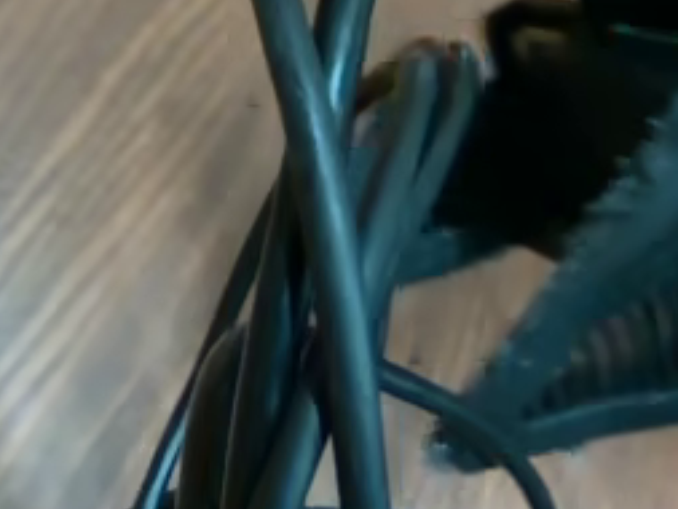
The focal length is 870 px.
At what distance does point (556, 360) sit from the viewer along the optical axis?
0.168 meters

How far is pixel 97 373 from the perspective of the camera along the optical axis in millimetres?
303

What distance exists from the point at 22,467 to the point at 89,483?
0.024 metres

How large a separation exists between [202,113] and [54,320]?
0.109 meters

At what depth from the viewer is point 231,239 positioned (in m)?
0.347

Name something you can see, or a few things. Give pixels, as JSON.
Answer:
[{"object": "cables", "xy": [309, 341]}]

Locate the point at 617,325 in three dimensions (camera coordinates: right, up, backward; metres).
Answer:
(0.053, -0.014, -0.176)

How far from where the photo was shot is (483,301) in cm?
39.7

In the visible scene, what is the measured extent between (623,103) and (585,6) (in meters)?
0.030

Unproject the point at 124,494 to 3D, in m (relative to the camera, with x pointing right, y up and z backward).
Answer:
(-0.075, -0.084, -0.294)

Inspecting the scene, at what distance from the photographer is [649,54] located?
0.641 feet

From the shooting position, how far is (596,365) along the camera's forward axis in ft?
0.582

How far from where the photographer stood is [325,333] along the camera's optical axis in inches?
3.39

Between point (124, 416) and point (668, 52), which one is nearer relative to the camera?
point (668, 52)

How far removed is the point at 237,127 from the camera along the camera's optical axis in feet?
1.200

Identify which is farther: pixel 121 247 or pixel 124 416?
pixel 121 247

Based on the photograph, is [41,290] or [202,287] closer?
[41,290]
